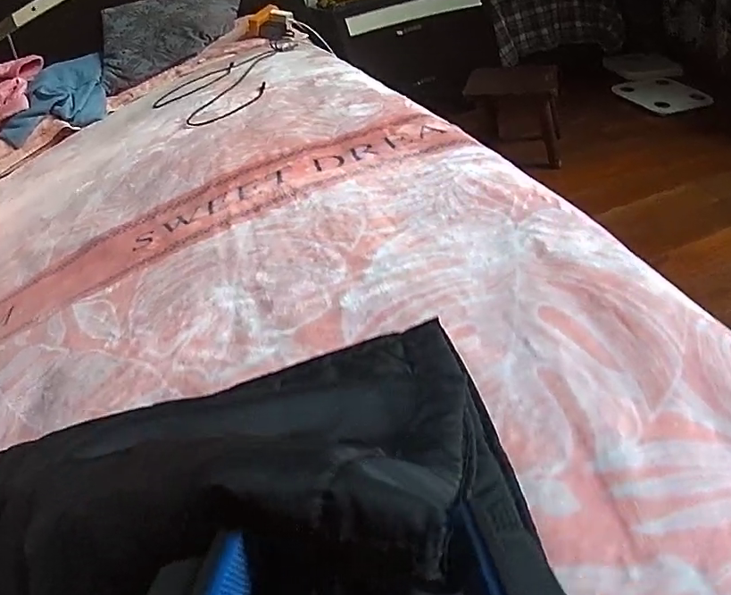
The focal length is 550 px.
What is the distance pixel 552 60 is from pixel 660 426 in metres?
1.98

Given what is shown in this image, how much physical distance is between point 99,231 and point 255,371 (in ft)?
1.37

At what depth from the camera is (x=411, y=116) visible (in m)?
0.68

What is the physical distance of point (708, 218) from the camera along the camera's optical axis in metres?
1.11

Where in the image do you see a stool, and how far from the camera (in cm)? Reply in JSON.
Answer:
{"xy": [513, 80], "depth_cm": 140.2}

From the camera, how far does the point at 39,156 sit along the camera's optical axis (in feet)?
4.26

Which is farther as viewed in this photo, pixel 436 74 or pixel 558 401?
pixel 436 74

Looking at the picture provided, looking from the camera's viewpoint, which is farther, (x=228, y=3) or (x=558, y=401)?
(x=228, y=3)

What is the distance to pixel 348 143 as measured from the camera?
643 mm

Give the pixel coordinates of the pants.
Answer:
(139, 511)

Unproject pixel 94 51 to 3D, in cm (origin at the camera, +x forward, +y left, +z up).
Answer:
(158.0, 90.6, 87.7)

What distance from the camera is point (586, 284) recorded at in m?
0.35

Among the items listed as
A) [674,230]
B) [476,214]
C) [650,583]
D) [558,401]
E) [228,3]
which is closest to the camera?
[650,583]

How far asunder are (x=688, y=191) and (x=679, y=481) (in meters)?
1.26

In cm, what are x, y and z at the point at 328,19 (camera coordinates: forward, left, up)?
(157.8, 10.9, 88.8)

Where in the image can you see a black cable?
(228, 108)

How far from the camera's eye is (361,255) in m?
0.43

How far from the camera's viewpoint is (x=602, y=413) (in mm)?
263

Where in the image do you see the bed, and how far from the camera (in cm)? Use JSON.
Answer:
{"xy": [443, 297], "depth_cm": 37.2}

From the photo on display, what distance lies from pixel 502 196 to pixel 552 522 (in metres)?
0.32

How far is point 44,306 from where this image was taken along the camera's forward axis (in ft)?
1.76
